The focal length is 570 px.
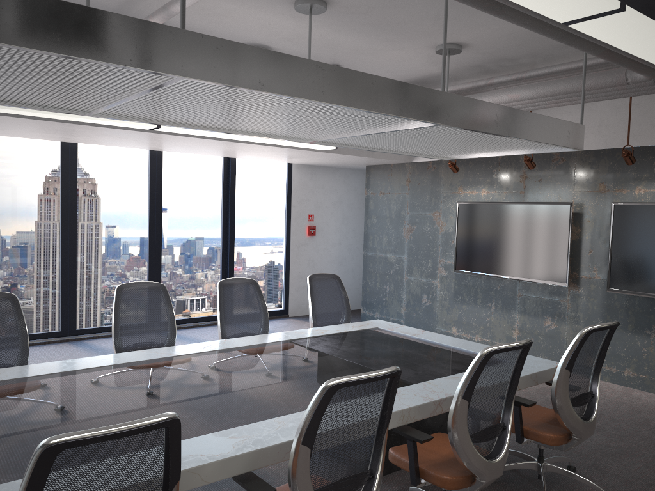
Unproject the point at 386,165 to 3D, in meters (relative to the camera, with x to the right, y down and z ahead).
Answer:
(0.92, -1.24, 8.81)

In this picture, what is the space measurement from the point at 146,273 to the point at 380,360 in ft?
16.5

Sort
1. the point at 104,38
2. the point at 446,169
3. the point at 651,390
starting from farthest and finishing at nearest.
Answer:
the point at 446,169 > the point at 651,390 > the point at 104,38

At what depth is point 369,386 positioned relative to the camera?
2282 mm

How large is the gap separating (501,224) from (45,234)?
5730mm

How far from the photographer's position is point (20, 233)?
275 inches

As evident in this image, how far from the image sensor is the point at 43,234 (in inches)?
281

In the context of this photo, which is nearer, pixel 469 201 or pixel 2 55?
pixel 2 55

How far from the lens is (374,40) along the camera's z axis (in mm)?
5215

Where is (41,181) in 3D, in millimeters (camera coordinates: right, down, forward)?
(-3573, -796, 7096)

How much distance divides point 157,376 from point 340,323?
238 centimetres

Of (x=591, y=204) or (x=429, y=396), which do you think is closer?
(x=429, y=396)

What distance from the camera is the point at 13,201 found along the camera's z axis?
6.91m

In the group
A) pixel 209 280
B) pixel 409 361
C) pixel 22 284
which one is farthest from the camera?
pixel 209 280

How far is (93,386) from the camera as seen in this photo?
10.4 ft

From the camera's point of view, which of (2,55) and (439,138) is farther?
(439,138)

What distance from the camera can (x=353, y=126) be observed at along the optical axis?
3653 mm

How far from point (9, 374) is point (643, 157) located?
5970 millimetres

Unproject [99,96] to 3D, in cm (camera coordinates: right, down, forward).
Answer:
(-116, -76, 290)

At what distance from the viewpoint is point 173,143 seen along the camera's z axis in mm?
6857

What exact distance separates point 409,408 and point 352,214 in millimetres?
7372

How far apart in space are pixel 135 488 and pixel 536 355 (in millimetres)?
5986

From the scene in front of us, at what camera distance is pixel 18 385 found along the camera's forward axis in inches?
125
